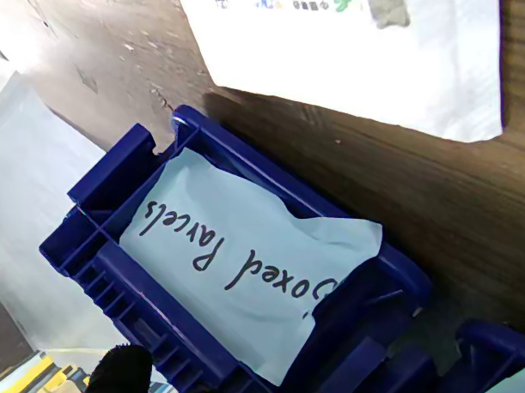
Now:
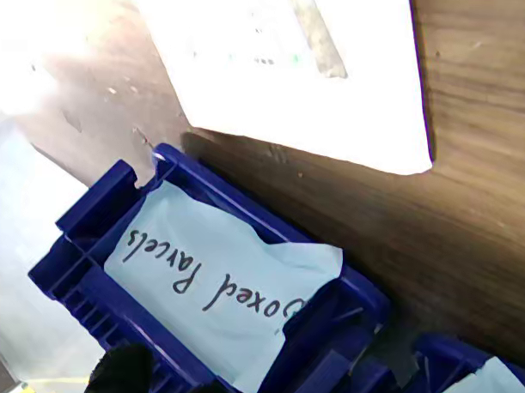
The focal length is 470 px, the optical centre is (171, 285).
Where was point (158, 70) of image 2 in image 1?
[179, 22]
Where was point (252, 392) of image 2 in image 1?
[277, 380]
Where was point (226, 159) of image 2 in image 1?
[254, 122]
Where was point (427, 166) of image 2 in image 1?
[496, 132]
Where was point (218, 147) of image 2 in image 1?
[245, 109]
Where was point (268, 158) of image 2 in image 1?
[301, 122]
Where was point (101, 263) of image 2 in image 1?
[116, 238]
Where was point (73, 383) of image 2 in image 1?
[92, 354]
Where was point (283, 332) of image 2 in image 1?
[313, 315]
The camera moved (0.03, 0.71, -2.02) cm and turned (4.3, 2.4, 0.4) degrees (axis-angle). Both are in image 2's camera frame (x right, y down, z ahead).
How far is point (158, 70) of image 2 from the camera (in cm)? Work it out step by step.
Match in image 1: (179, 22)
Lens distortion: small
Corrected for the turn = (179, 22) rotated by (-4.3, -2.4, -0.4) degrees = (158, 66)
Parallax in y = 66 - 70 = -4 px, too small to triangulate
Depth ≈ 28.5 cm
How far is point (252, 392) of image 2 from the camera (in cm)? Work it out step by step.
Match in image 1: (277, 380)
Lens distortion: small
Corrected for the turn = (277, 380) rotated by (-4.3, -2.4, -0.4) degrees = (259, 416)
Parallax in y = 416 - 392 = 24 px
Pixels from centre = 416 - 285 = 131 px
Depth = (focal length · move down - pixels from centre · move ahead) / parallax = (470 · 0.71 - 131 · (-2.02)) / 24 = (333.7 - (-264.62)) / 24 = 598.32 / 24 = 24.9 cm
